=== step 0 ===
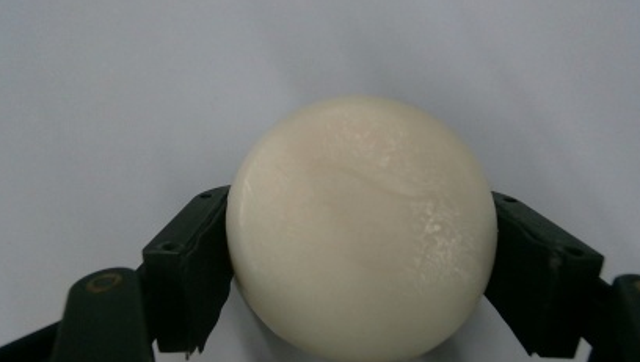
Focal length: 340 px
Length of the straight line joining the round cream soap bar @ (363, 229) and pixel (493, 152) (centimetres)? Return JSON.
{"estimate_cm": 7.0}
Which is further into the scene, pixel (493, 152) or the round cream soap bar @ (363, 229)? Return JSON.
{"estimate": "pixel (493, 152)"}
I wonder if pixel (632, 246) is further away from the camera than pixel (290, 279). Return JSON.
{"estimate": true}
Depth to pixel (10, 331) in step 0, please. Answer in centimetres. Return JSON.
{"estimate_cm": 10.1}
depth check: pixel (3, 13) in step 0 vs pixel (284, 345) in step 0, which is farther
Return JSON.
{"estimate": "pixel (3, 13) in step 0"}
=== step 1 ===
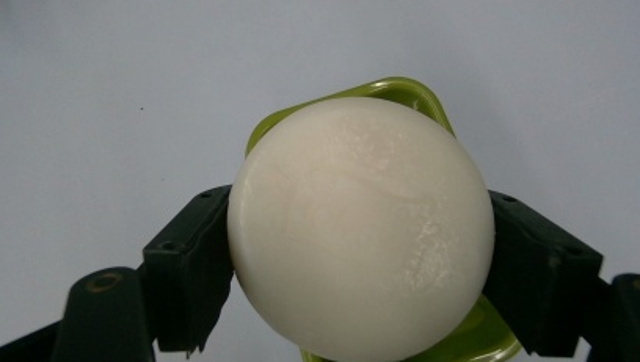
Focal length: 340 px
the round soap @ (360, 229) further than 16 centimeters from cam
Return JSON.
{"estimate": false}
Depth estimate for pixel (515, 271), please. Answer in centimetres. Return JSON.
{"estimate_cm": 7.6}
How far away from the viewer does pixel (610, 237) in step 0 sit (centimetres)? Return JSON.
{"estimate_cm": 11.1}
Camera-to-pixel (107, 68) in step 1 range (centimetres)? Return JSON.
{"estimate_cm": 20.9}
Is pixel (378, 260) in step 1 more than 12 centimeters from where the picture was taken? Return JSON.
{"estimate": false}
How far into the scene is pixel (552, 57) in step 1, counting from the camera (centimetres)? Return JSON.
{"estimate_cm": 20.3}
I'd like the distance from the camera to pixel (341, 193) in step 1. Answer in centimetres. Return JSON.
{"estimate_cm": 7.3}
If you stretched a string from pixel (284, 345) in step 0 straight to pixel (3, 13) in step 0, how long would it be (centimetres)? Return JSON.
{"estimate_cm": 15.5}
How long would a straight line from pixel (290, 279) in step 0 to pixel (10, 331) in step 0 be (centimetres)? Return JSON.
{"estimate_cm": 9.6}
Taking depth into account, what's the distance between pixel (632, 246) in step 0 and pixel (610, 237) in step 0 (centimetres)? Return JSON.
{"estimate_cm": 0.7}
